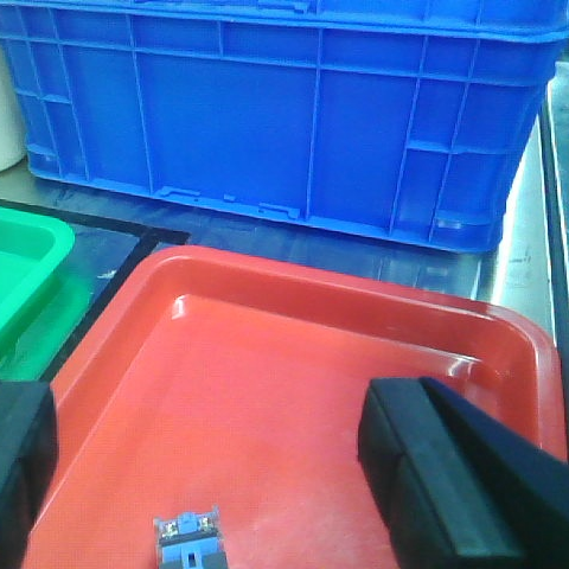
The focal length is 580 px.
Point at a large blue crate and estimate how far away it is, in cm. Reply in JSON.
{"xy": [365, 117], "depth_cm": 40.7}
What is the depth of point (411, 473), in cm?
8.7
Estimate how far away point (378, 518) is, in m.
0.292
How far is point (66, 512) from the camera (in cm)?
30.2
